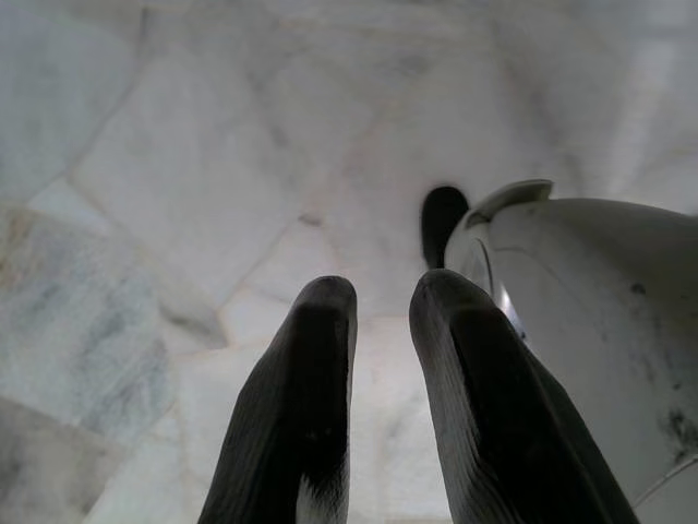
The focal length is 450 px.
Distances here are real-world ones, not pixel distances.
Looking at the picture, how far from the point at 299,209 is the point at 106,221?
30.1 centimetres

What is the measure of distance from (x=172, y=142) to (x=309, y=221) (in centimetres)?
22.9

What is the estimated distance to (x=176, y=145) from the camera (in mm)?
641

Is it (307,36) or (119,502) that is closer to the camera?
(307,36)

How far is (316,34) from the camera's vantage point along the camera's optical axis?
1.965ft

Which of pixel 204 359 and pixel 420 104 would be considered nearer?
pixel 420 104

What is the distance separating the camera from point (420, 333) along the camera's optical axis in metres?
0.094

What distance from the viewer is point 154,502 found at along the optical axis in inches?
28.45

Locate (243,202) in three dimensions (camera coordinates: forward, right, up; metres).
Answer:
(0.642, -0.158, 0.084)

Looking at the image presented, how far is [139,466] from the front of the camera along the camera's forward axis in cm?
71.7

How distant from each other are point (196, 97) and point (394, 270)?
371mm

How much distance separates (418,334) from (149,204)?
653 millimetres

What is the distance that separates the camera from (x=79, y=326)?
699 mm

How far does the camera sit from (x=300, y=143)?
621mm

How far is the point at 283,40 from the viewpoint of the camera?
1.983ft

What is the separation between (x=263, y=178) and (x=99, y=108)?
0.266 metres

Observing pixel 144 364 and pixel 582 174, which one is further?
pixel 144 364

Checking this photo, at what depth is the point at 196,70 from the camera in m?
0.622

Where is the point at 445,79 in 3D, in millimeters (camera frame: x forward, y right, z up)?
(593, 124, 243)

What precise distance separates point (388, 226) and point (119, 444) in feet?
1.836

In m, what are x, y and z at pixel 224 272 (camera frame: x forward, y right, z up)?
(0.660, -0.191, -0.017)
